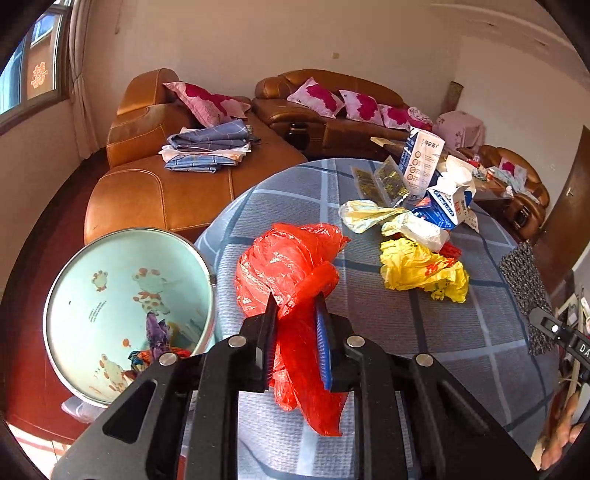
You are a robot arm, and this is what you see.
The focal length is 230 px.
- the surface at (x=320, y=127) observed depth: 171.6cm
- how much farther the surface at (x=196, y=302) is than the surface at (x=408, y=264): 9.9cm
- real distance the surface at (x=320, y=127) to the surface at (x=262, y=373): 193.8cm
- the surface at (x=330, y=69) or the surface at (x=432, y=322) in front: The surface at (x=432, y=322)
